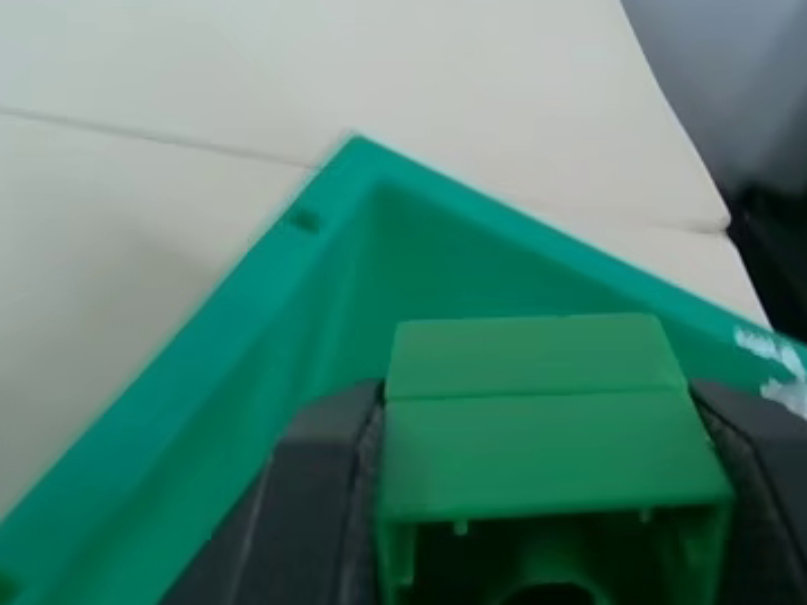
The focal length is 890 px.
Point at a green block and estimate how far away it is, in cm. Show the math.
Position in the image: (556, 495)
Endpoints: (378, 537), (724, 527)
Size in pixels = √((724 - 378)² + (537 - 527)²) = 346 px
Physical size ≈ 2.9 cm
Distance from the camera = focal length · physical size / size in pixels = 890 · 2.9 / 346 = 7.5 cm
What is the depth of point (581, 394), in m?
0.087
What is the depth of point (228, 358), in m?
0.148
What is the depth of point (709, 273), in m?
0.374
